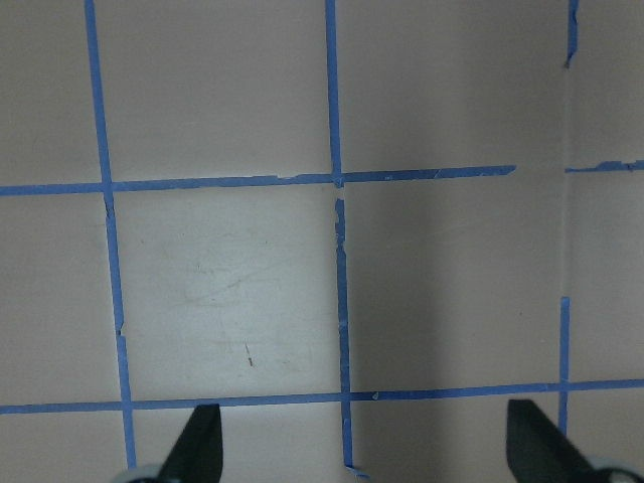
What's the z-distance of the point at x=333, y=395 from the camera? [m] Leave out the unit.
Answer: 0.514
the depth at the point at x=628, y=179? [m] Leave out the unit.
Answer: 0.490
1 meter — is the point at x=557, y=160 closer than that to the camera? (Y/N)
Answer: Y
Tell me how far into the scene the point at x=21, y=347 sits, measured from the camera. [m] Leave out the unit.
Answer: 0.505
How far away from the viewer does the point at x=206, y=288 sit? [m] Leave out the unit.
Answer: 0.499
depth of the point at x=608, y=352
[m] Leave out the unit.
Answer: 0.512
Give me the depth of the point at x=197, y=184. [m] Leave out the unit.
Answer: 0.486
